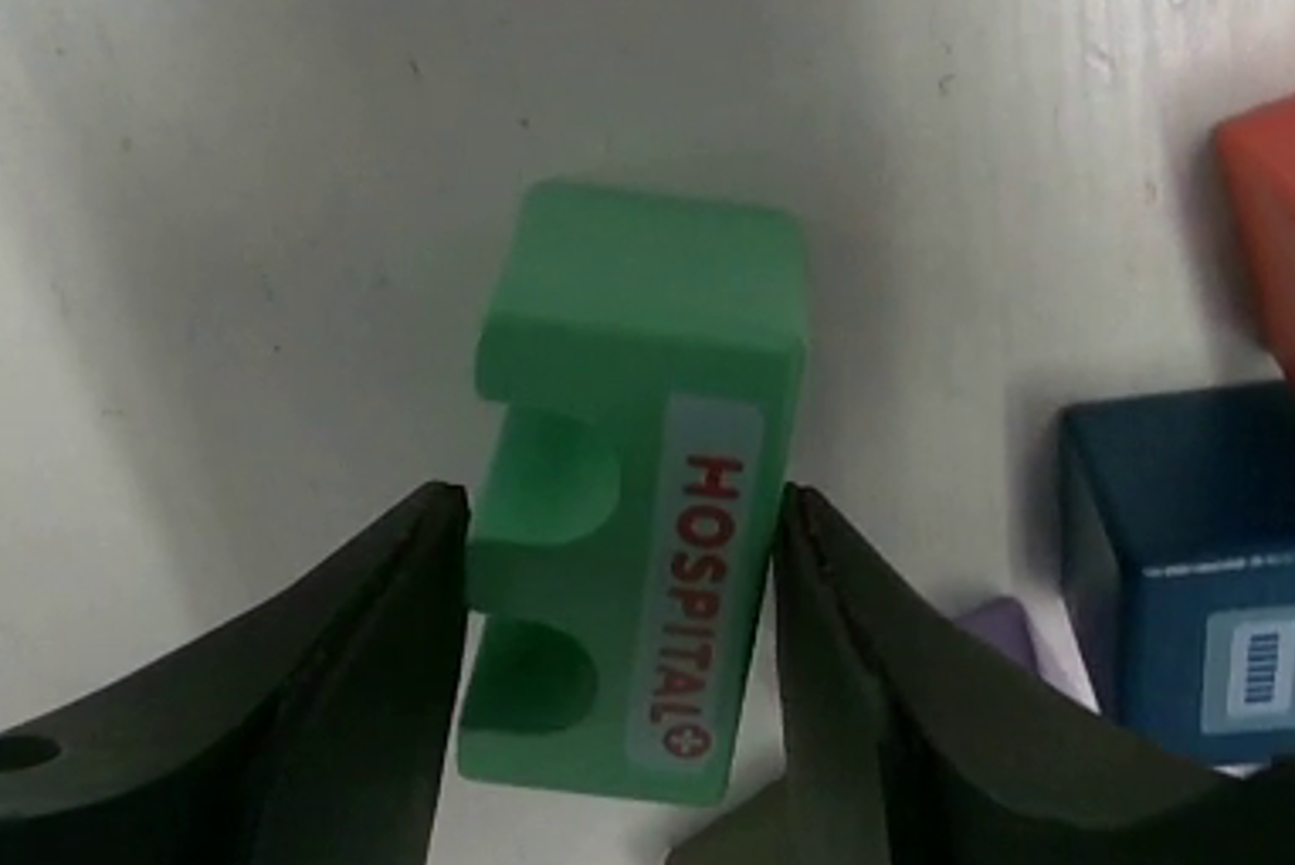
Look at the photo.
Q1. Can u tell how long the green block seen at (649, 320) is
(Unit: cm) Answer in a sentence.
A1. I'd guess 6.5 cm.

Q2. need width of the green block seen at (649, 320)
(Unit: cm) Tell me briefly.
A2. Around 3.0 cm, I'd say.

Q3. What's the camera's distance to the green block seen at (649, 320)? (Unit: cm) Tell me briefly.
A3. About 12.1 cm from the camera.

